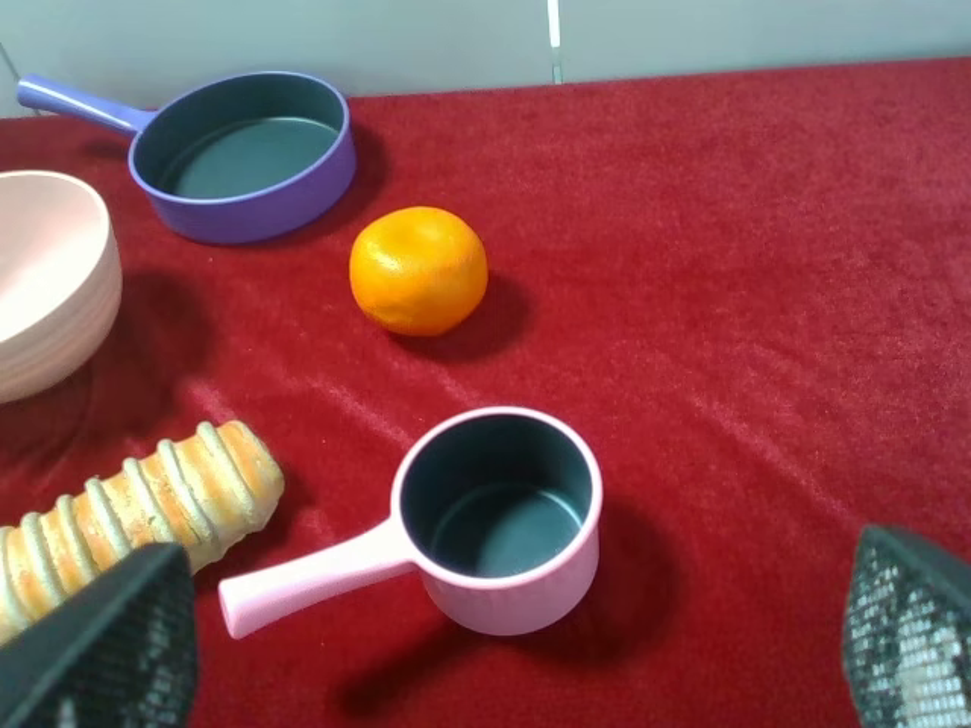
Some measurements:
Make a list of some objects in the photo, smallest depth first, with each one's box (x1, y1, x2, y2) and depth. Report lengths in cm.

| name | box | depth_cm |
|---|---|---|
| bread roll | [0, 420, 284, 645] | 41.6 |
| pink toy saucepan | [218, 406, 602, 639] | 42.8 |
| orange fruit | [349, 206, 489, 337] | 46.6 |
| light pink bowl | [0, 170, 121, 403] | 55.1 |
| purple toy frying pan | [17, 71, 357, 244] | 63.8 |

